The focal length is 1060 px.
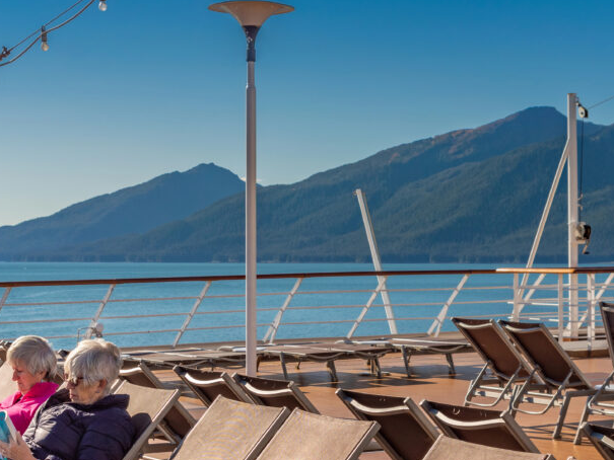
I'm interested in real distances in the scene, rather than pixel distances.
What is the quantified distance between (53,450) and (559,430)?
3423 millimetres

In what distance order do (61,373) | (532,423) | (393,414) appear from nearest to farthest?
(393,414) < (61,373) < (532,423)

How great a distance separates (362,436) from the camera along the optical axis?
105 inches

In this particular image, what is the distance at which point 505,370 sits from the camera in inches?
257

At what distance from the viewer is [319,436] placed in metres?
2.77

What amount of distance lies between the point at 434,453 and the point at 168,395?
1.17 meters

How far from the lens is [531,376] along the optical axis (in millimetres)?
6102

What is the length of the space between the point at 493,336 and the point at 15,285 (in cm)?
367

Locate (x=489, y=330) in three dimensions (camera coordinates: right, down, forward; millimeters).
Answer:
(1054, 586, 6214)

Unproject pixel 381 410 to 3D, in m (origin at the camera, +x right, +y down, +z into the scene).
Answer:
(0.22, 0.53, 3.14)

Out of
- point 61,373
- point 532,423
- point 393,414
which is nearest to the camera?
point 393,414

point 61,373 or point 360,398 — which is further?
point 61,373

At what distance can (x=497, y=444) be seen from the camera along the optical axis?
9.77 feet

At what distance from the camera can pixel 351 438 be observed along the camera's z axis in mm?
2689

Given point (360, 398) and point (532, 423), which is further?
point (532, 423)

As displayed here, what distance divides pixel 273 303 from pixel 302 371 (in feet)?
172

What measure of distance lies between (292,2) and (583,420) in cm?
283

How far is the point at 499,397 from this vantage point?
6573mm

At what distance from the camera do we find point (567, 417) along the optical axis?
6.63 metres

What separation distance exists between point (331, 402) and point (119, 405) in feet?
12.7

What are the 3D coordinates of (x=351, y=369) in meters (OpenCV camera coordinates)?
(0.39, 1.23, 9.35)

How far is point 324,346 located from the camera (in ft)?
28.9
